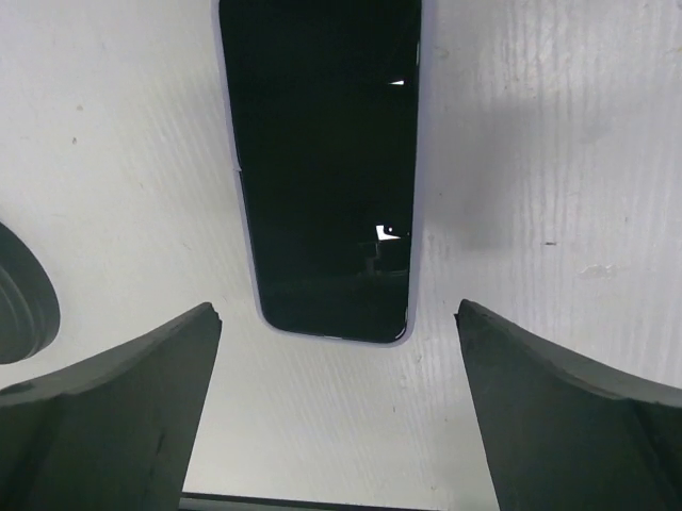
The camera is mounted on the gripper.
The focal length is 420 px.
Prompt: Give me the depth of the phone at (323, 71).
A: 8.0 centimeters
B: 14.4 centimeters
Response: B

Prompt: From the jaws, how far left or right is the phone? Use cm.
Response: 0.5 centimeters to the left

